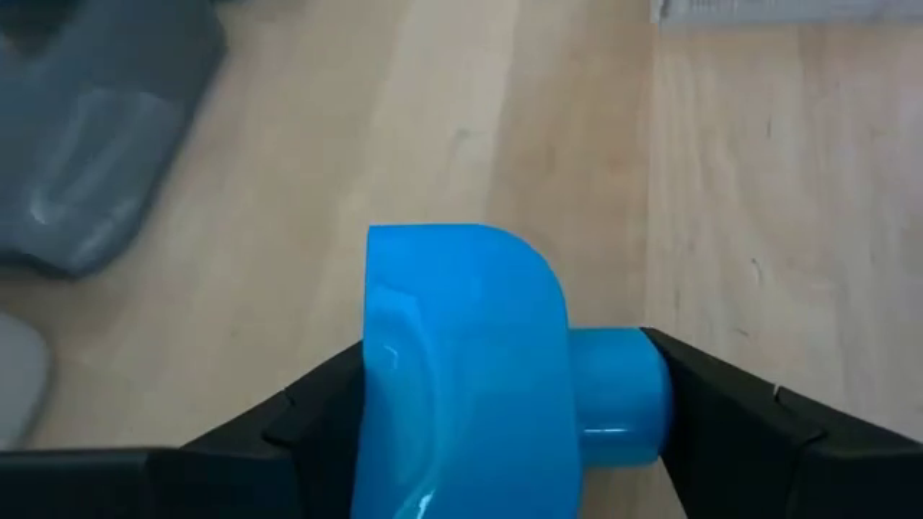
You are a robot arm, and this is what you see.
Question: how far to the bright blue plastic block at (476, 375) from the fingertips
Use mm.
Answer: 30

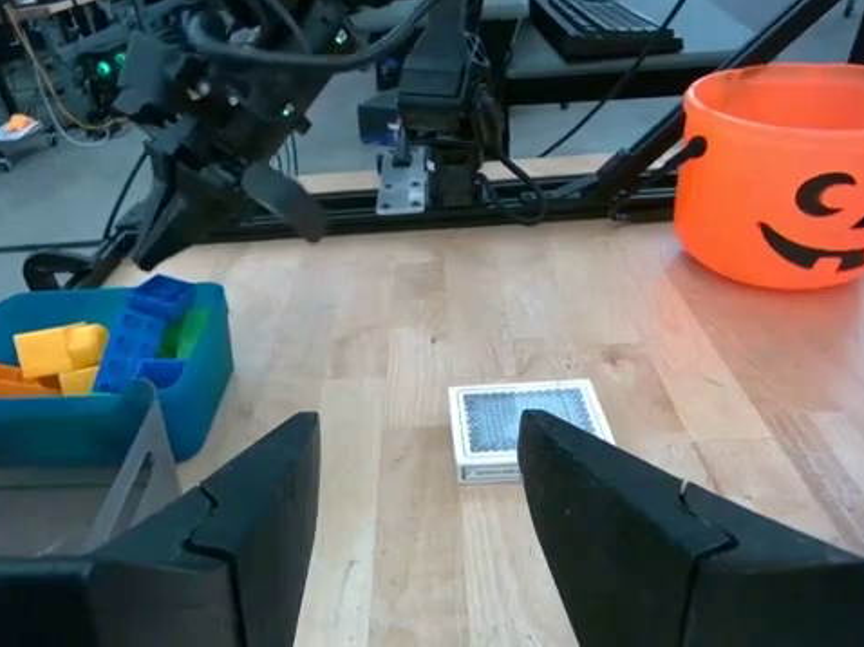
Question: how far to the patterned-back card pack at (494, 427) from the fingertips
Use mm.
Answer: 257

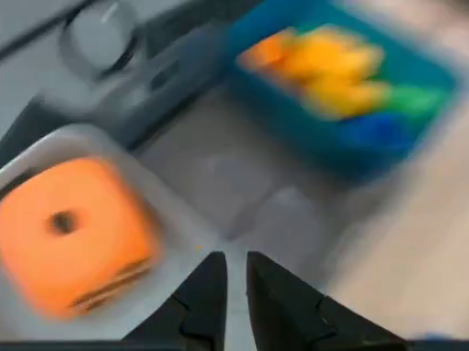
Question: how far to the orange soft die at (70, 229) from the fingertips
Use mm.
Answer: 127

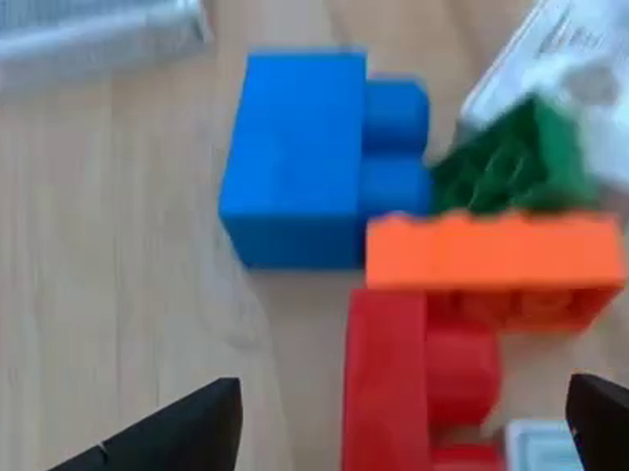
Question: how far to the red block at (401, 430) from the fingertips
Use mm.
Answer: 10

